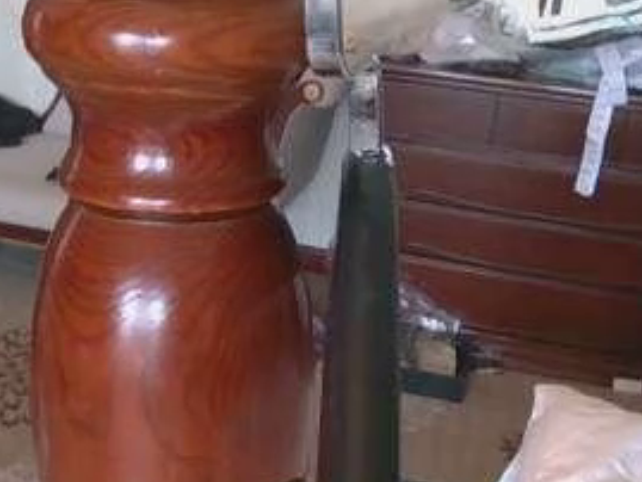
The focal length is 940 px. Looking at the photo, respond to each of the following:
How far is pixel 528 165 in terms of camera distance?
280.0 centimetres

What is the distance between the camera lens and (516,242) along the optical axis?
2878 mm

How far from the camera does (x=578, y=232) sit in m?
2.829

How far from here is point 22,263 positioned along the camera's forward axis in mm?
3336

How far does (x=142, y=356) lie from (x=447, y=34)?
2656 millimetres

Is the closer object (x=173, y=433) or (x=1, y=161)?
(x=173, y=433)

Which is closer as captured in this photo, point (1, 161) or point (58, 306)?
point (58, 306)

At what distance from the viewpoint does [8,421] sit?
7.883 ft

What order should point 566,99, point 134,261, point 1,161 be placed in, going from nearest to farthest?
point 134,261
point 566,99
point 1,161

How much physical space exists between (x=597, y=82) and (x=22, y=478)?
1.864m

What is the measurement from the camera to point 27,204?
9.688 ft

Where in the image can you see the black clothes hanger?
(356,354)

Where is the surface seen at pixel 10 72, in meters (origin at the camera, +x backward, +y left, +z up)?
(-3.645, 1.201, 0.649)

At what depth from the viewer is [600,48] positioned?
8.816 feet

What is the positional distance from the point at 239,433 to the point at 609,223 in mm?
2689

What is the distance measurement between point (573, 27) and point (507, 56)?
217mm

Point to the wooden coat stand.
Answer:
[165,184]

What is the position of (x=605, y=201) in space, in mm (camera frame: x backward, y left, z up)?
(-2780, -829, 113)

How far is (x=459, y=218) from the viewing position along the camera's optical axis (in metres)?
2.897
